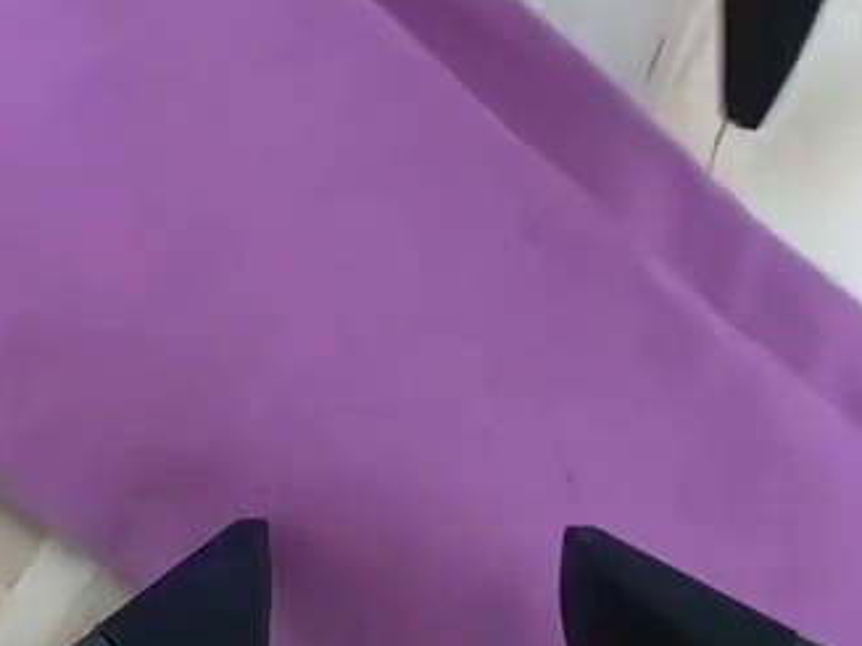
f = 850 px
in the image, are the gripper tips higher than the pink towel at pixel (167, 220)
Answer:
No.
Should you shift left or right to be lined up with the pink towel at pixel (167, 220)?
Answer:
Hmm, left.
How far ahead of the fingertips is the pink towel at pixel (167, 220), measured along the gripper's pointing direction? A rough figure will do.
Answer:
About 4 centimetres along the axis.
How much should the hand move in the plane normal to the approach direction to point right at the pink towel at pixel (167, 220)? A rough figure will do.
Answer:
Move the gripper 4 centimetres to the left and 4 centimetres up.
